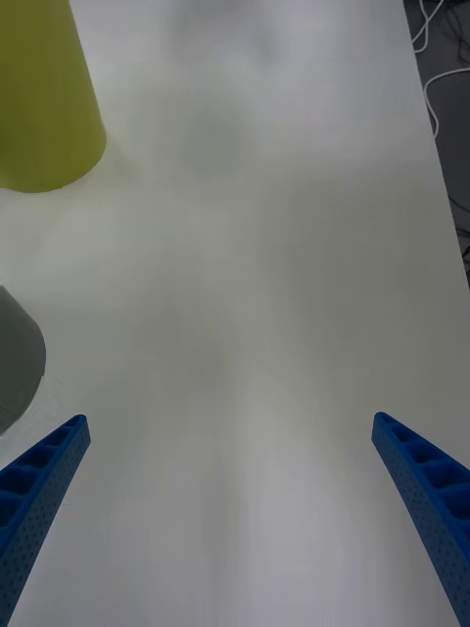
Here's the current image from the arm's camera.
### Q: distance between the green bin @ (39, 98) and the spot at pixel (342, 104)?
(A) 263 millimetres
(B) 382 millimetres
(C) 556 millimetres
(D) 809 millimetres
B

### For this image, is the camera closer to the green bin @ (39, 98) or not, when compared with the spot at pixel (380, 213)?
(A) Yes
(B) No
A

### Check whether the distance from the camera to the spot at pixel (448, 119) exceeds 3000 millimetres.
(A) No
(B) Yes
A

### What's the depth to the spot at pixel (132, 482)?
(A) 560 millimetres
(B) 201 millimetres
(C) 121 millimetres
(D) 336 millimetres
D

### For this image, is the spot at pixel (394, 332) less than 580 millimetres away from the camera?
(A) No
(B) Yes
B

